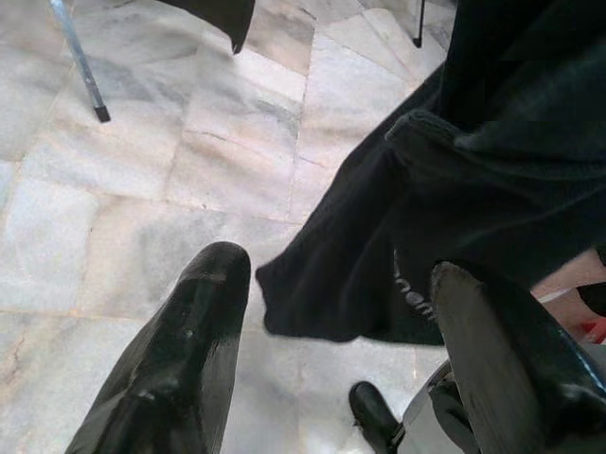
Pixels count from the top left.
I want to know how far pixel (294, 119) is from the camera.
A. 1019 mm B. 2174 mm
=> A.
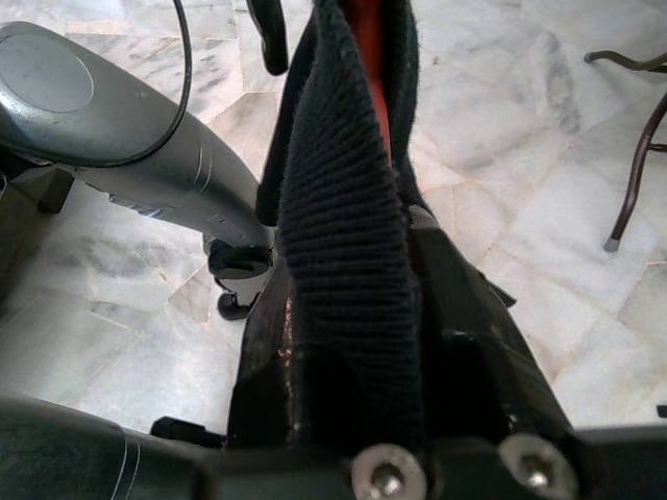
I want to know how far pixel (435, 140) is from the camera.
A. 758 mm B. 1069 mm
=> B.
